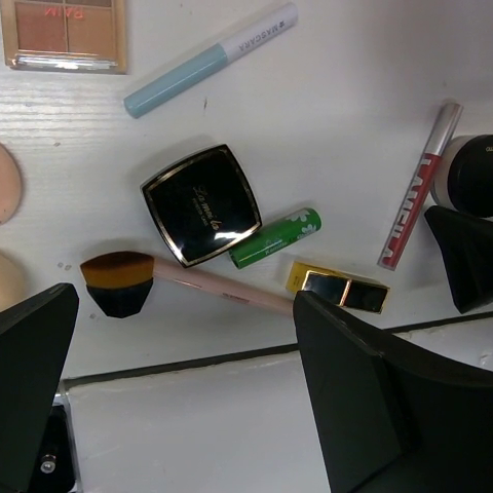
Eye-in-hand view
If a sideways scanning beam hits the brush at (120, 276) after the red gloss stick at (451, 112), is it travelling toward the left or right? left
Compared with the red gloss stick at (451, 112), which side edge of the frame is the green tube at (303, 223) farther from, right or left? right
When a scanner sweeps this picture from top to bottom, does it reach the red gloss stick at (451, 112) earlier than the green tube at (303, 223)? yes
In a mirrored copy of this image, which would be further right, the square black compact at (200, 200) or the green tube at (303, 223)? the square black compact
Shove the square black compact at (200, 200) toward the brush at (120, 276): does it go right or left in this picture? left
